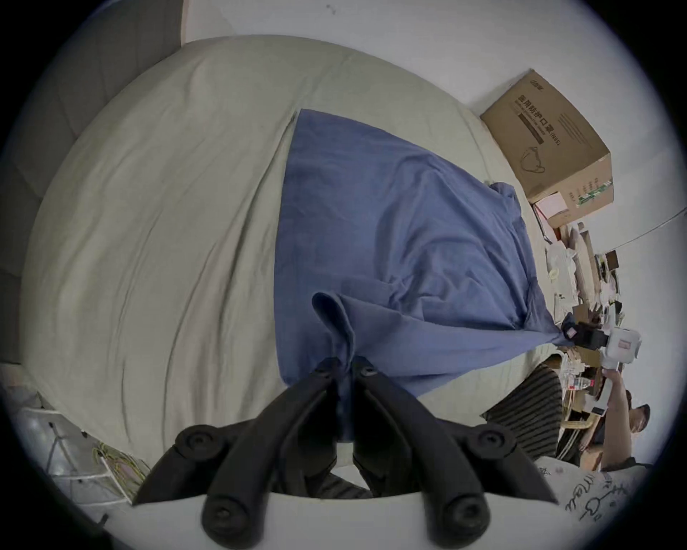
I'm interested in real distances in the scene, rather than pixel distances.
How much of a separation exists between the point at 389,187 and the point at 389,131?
0.158 m

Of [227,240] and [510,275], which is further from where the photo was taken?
[510,275]

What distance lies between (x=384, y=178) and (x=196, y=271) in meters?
0.248

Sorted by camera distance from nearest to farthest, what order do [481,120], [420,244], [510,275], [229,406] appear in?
[229,406]
[420,244]
[510,275]
[481,120]

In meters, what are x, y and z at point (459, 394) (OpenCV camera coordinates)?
(0.156, 0.160, 0.217)

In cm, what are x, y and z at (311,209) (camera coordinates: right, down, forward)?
(-3.4, -7.0, 20.6)

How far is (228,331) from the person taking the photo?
0.153m

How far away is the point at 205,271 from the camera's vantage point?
6.18 inches

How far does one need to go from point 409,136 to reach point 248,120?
0.959 feet

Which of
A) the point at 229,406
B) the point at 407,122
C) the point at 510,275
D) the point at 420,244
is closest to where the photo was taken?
the point at 229,406

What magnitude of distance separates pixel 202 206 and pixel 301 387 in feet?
0.642

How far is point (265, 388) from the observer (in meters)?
0.152

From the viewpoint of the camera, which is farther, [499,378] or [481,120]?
[481,120]

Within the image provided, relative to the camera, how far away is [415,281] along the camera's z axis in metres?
0.224

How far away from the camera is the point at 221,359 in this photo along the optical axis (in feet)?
0.475

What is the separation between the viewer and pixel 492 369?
252 millimetres

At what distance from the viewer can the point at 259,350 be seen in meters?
0.159

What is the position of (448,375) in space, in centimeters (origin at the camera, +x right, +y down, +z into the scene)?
(12.6, 12.0, 20.6)

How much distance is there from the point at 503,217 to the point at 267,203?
471 mm

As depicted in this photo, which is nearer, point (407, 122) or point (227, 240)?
point (227, 240)

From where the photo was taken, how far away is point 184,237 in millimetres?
155

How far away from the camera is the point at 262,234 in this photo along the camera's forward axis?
0.184m

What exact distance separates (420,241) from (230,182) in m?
0.233
